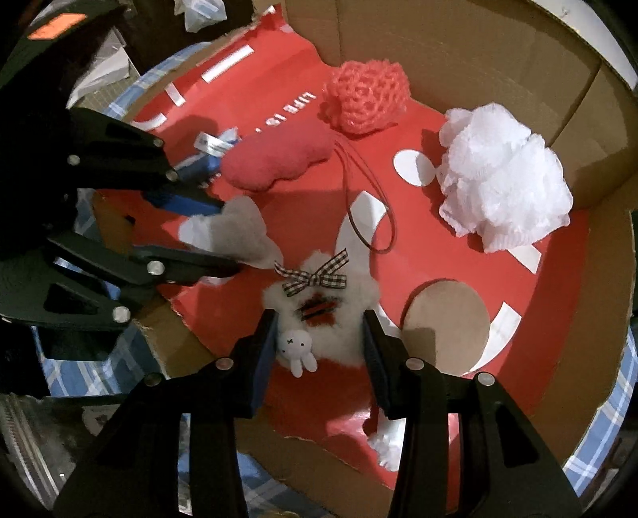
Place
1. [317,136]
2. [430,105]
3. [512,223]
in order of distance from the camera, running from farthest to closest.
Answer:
1. [430,105]
2. [317,136]
3. [512,223]

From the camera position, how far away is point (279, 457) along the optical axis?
0.279ft

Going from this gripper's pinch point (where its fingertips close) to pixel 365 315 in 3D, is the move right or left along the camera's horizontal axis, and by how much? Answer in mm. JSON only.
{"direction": "right", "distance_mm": 21}

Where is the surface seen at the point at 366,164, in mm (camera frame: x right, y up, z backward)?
(34, 61, -159)

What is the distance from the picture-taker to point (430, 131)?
164mm

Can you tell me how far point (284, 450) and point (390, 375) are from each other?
70 millimetres

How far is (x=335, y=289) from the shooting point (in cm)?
12.1

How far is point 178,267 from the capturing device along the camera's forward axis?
10.5 cm

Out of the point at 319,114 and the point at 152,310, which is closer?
the point at 152,310

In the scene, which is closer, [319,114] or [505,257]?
[505,257]

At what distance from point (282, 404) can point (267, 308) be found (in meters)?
0.054

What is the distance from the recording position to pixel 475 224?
0.376 ft

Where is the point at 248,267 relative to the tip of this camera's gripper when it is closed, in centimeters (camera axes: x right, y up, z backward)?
(-4.1, 2.9, -1.2)

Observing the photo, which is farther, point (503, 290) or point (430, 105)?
point (430, 105)

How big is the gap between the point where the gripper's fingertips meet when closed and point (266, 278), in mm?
39

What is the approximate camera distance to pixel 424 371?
0.225 feet

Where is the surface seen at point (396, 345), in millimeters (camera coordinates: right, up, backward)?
(31, -35, -88)

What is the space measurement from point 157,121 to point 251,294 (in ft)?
0.594

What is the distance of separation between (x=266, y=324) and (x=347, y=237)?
0.228 feet

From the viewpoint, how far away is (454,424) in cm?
10.0

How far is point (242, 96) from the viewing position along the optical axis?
18.4 cm

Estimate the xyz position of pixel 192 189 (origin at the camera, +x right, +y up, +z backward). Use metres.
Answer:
(-0.072, 0.038, -0.126)

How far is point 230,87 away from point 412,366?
245mm

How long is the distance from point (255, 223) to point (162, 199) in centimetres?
5.6

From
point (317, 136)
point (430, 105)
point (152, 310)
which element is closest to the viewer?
point (152, 310)

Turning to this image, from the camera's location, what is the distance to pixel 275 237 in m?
0.147

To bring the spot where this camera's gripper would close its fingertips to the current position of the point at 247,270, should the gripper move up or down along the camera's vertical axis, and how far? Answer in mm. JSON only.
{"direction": "up", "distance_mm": 27}
